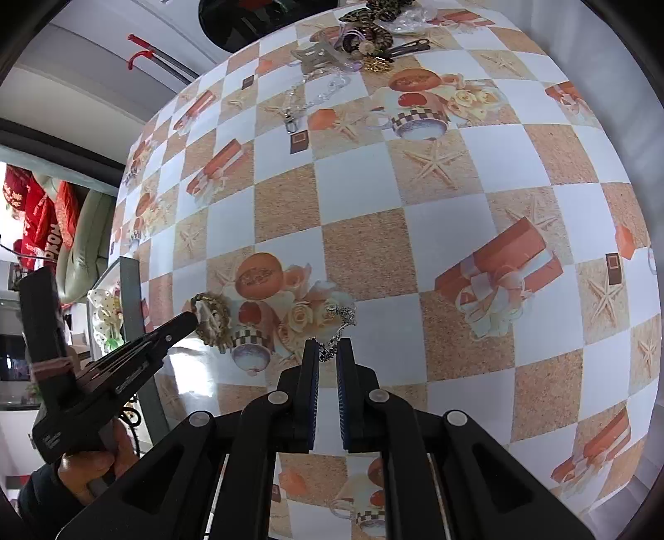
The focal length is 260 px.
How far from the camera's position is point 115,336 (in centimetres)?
31.1

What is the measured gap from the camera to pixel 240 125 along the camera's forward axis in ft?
0.85

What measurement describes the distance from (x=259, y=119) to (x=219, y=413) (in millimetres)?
332

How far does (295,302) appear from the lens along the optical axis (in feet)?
0.67

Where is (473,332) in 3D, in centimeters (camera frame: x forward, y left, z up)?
(15.2, -10.1, -3.4)

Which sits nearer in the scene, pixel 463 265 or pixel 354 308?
pixel 463 265

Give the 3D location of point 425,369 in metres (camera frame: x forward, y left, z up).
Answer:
(0.162, -0.070, -0.059)

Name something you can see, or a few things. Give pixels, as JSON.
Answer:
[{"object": "silver chain", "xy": [346, 318]}]

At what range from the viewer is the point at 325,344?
190 mm

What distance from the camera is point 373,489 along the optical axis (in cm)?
16.1

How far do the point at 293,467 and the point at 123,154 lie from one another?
119.6 centimetres

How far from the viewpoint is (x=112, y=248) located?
0.37 metres

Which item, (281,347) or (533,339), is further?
(281,347)

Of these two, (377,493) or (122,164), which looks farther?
(122,164)

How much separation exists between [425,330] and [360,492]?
0.15 m

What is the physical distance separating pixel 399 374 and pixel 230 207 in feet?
0.73

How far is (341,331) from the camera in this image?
7.43 inches

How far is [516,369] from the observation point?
5.35 inches
